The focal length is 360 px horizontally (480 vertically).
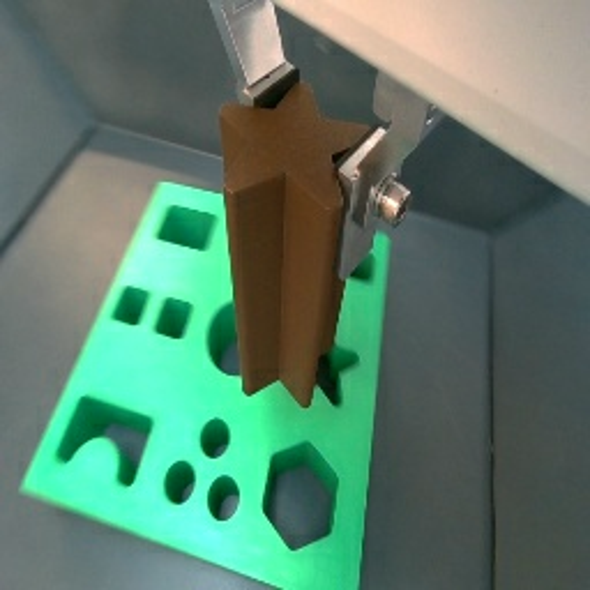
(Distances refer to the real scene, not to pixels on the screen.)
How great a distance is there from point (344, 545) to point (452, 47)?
22.3cm

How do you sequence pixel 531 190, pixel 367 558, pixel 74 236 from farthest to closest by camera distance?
pixel 74 236
pixel 531 190
pixel 367 558

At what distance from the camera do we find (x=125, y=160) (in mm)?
449

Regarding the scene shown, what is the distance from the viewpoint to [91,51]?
1.362 ft

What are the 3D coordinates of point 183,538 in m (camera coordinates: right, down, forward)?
(-0.067, 0.117, 0.229)

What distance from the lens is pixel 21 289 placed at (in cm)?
36.5

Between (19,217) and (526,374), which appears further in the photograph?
(19,217)

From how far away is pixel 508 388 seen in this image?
1.012 ft

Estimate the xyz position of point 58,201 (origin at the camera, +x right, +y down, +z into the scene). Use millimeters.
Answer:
(-269, -82, 418)

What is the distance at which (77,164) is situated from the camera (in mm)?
444

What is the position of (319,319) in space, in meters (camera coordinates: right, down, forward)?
(0.011, 0.007, 0.133)

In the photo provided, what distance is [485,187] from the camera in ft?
1.220

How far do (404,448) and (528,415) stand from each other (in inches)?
3.92

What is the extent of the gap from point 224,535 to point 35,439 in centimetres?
18.9

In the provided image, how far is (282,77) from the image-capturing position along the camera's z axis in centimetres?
13.4

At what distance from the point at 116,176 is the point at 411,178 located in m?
0.348

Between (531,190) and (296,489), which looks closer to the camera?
(296,489)

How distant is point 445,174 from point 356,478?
26.0cm

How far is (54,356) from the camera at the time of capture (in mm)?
334

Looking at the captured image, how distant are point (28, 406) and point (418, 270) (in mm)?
384

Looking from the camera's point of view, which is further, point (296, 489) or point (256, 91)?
point (296, 489)

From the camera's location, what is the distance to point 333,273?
0.123 metres

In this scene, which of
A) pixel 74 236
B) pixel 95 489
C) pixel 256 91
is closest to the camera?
pixel 256 91
